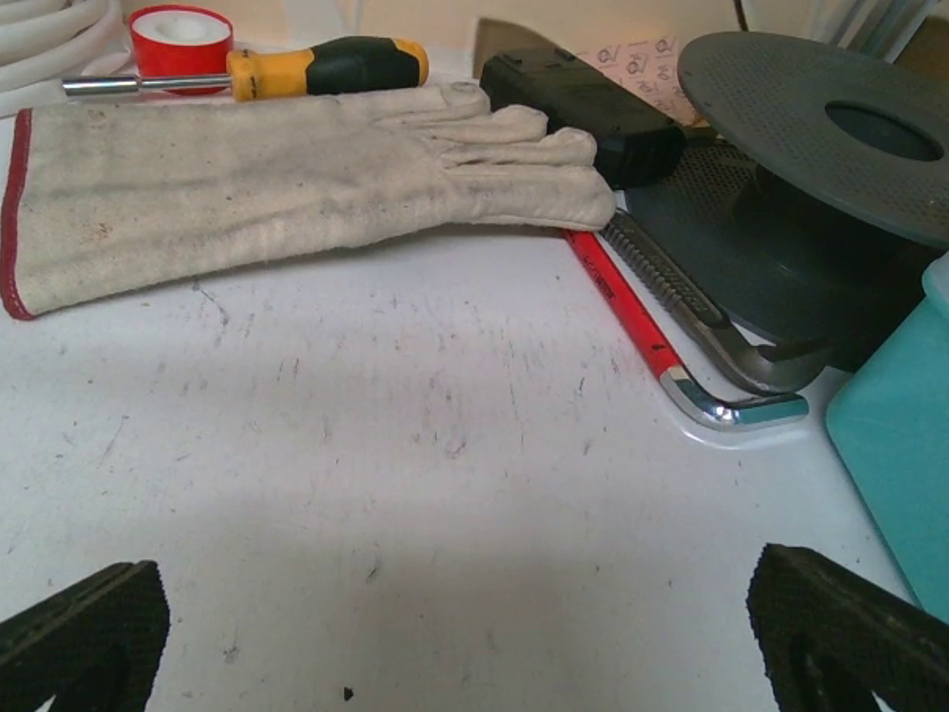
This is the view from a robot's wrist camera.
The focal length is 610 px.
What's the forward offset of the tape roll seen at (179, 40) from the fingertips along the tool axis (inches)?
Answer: 11.0 in along the approach axis.
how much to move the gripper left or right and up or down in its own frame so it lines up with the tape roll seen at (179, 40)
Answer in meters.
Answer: It's 0.140 m left and 0.086 m up.
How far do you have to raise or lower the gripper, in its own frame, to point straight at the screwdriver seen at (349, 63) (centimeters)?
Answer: Shift 7.5 cm up.
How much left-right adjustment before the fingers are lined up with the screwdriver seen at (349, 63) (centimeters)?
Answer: About 5.4 cm left, I think.
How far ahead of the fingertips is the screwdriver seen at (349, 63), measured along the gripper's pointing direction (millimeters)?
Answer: It's 280 mm.
